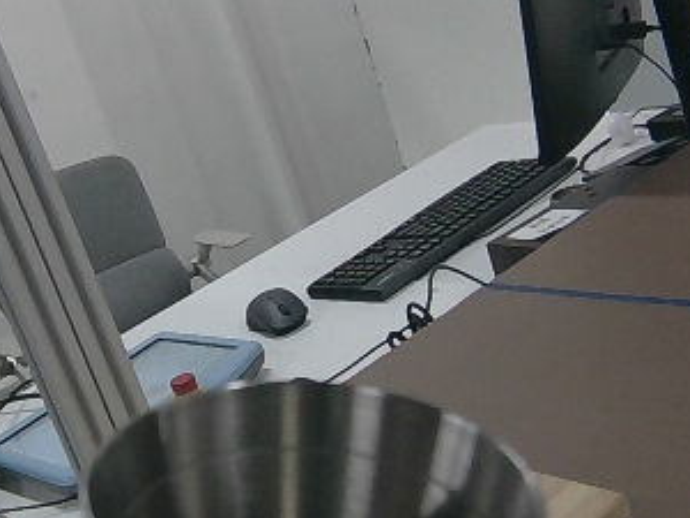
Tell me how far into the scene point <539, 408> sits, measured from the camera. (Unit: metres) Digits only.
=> 0.763
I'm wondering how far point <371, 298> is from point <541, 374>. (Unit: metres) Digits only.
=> 0.561
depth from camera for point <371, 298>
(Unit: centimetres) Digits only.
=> 135.8
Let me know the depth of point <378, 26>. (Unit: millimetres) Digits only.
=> 2534
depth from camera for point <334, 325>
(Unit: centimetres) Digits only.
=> 131.8
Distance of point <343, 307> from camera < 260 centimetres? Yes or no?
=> yes
